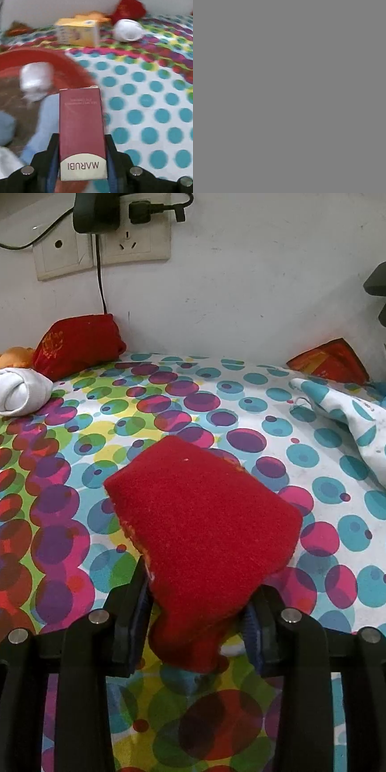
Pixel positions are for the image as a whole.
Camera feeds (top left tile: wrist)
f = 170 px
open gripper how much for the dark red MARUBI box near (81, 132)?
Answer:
27 millimeters.
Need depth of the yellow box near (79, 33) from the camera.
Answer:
315 millimeters.
